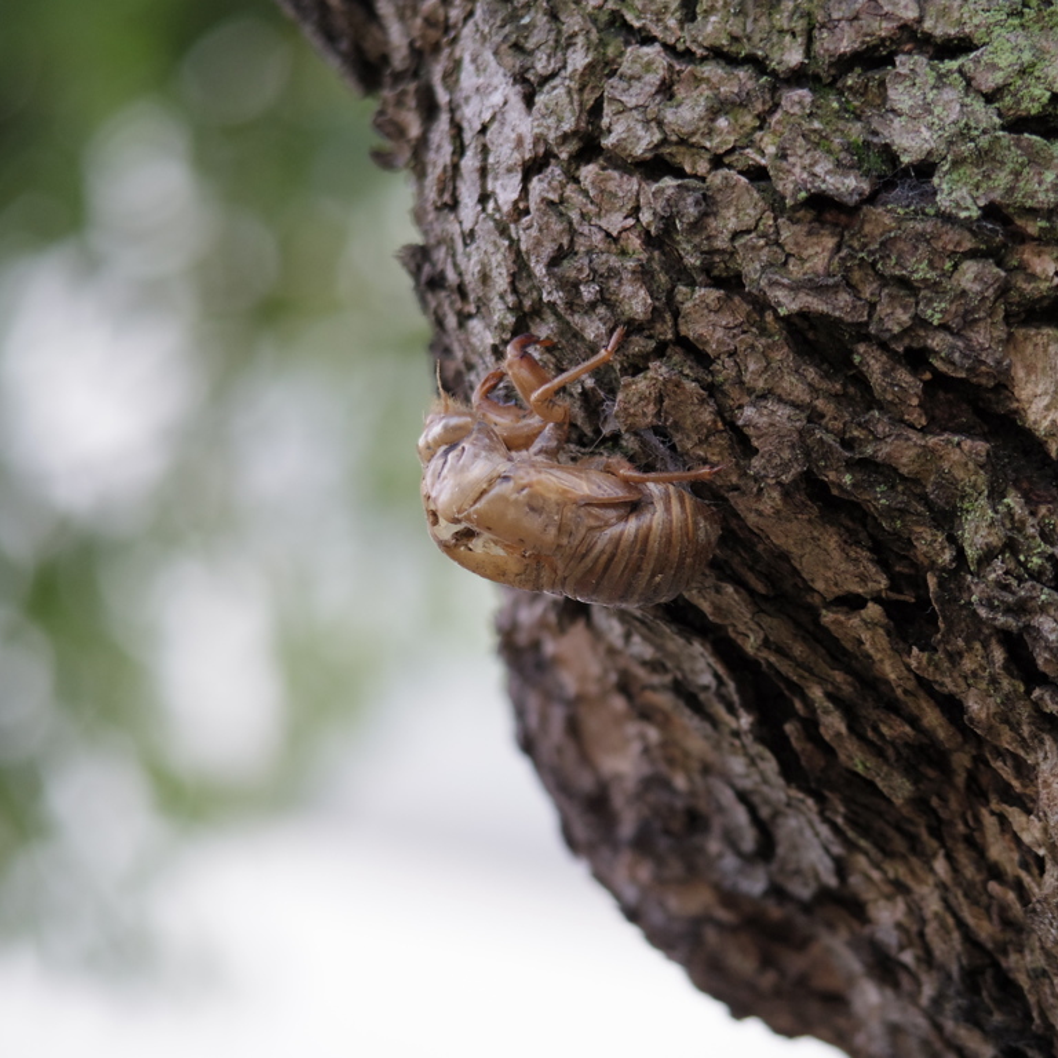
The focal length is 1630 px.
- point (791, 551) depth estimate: 13 centimeters
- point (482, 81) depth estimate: 14 centimeters
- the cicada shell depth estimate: 14 centimeters
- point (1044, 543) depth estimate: 12 centimeters
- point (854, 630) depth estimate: 13 centimeters
